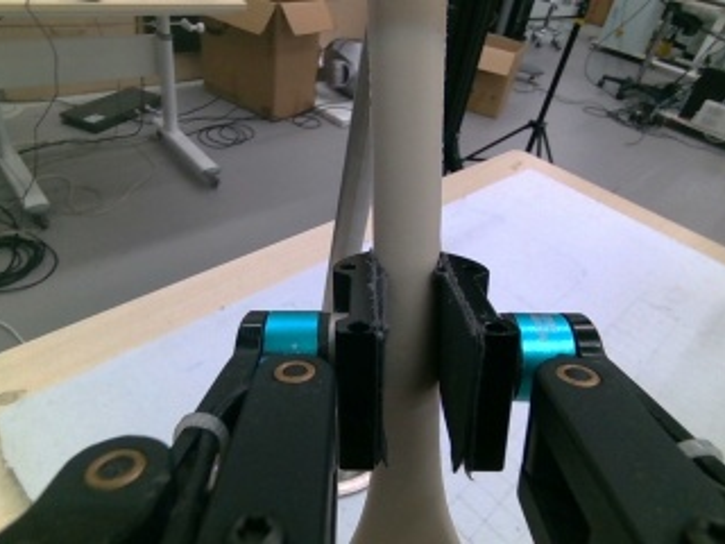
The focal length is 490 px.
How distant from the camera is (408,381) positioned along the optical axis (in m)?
0.10

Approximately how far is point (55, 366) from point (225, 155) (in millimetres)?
1775

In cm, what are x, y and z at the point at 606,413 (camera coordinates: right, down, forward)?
(3.1, 1.8, 6.3)

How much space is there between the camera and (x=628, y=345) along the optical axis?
1.705 feet

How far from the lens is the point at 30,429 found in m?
0.34

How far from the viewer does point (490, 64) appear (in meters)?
2.73

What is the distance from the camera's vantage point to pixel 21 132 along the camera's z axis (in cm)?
192.9

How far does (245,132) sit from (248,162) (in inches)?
11.28

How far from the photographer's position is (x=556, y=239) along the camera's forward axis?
66.8cm

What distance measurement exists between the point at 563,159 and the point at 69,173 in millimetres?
2311

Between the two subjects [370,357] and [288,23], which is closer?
[370,357]

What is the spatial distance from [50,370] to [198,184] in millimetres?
1542

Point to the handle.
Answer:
(406, 171)

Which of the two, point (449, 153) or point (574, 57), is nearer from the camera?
point (449, 153)

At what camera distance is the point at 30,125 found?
1.99 m

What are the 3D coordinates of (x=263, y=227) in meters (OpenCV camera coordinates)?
(-0.341, -0.153, 1.694)

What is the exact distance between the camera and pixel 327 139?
7.659 feet
